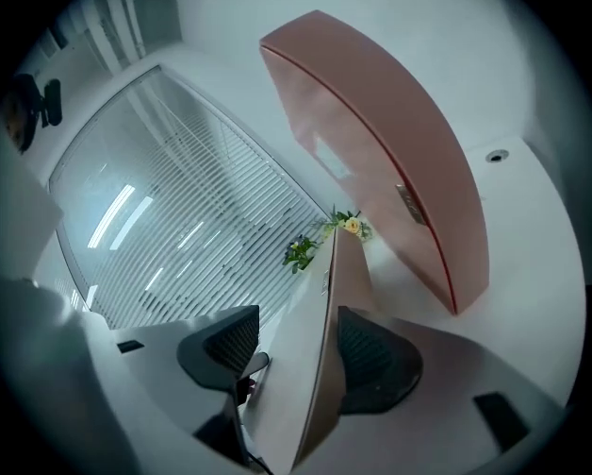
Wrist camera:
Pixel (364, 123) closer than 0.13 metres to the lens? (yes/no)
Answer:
Yes
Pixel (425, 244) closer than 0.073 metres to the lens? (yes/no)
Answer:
No
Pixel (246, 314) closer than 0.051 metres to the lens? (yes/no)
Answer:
No
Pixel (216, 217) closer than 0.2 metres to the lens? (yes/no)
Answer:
No
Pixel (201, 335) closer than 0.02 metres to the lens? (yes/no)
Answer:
No
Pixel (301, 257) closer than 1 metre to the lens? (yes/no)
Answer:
Yes
